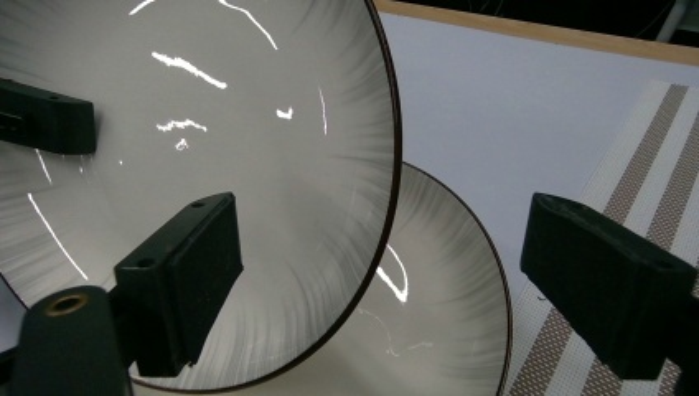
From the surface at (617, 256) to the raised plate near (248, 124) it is 12.1 centimetres.
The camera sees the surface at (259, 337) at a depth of 13.0 centimetres.
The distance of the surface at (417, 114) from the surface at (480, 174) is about 8.3 centimetres.
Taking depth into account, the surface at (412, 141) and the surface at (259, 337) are 19.0 centimetres apart.
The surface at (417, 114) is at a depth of 29.7 centimetres.
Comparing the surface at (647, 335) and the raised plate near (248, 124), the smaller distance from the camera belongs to the surface at (647, 335).
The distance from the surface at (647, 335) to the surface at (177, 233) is 9.3 centimetres.
